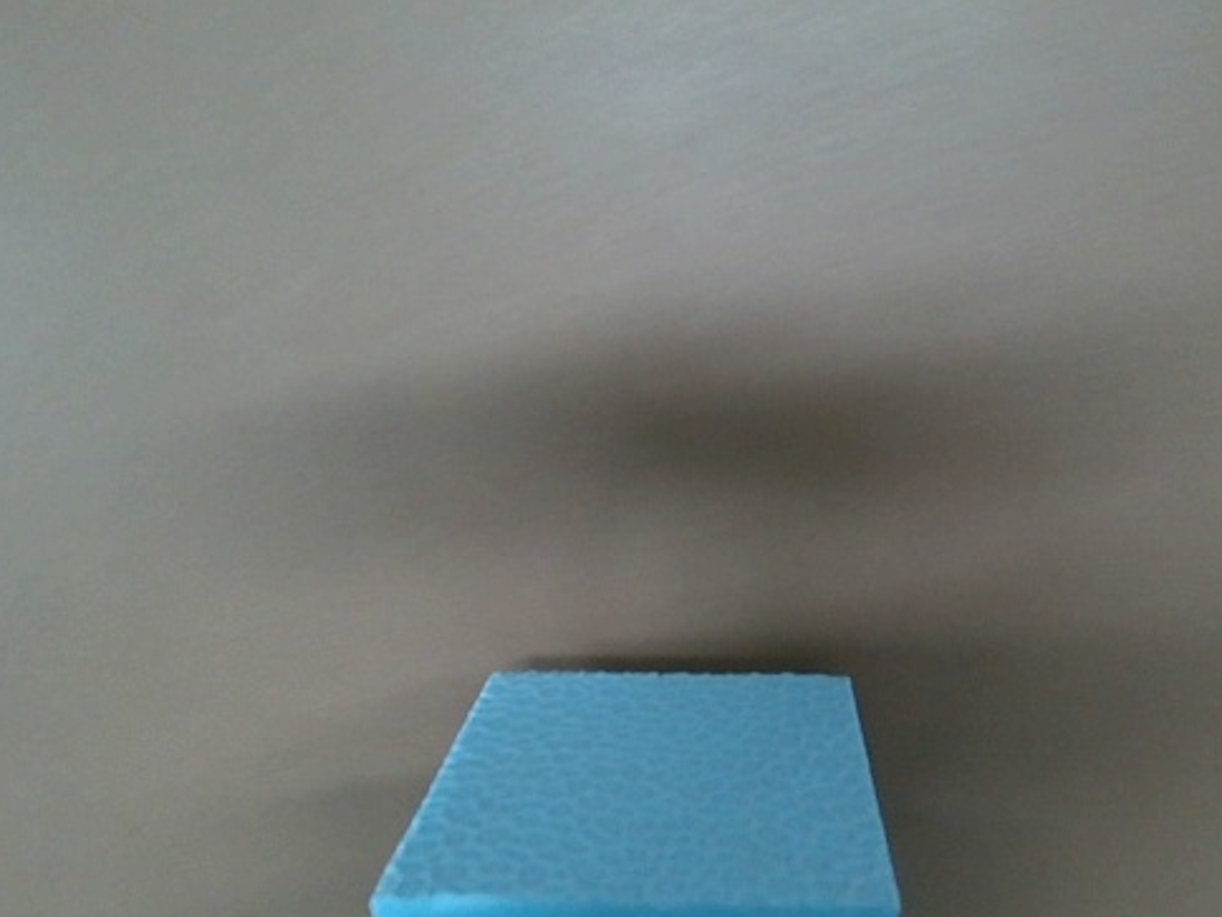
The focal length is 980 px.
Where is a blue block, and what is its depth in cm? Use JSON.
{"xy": [640, 900], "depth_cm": 10.9}
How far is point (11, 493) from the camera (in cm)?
16.7
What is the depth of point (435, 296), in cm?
15.4
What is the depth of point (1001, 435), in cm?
15.7
